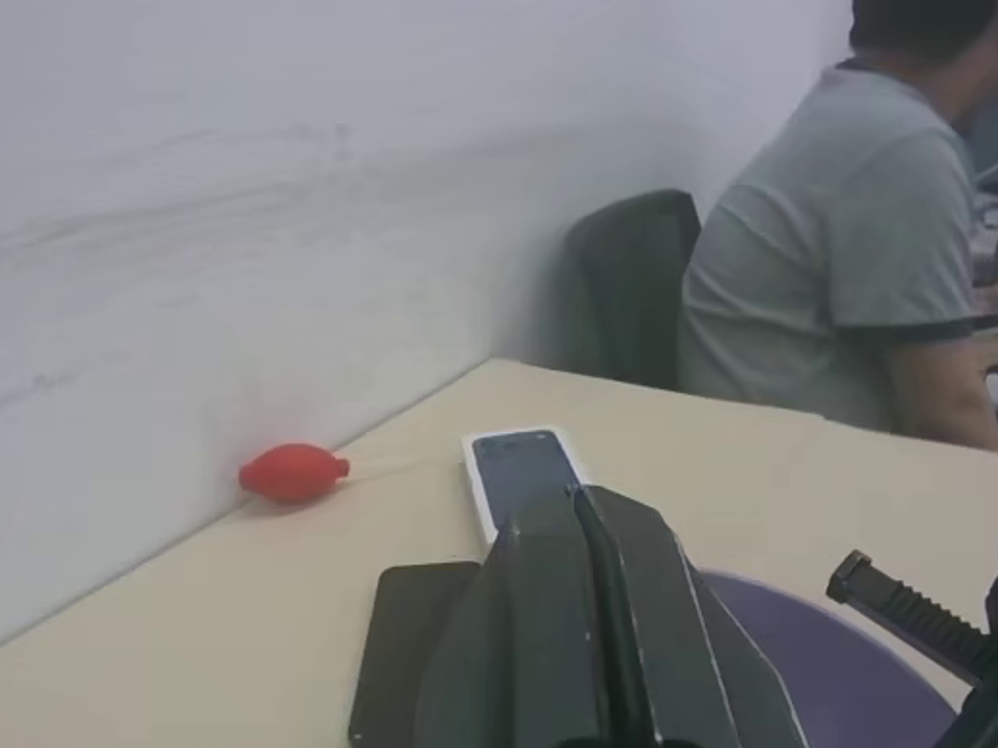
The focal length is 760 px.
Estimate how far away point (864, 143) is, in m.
0.800
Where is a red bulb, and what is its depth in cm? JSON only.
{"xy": [291, 471], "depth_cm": 60.4}
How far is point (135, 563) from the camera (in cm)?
54.5
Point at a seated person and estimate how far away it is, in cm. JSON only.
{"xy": [848, 249], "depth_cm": 82.1}
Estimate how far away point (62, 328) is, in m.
0.482
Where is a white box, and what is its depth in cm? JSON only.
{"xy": [525, 479], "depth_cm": 61.2}
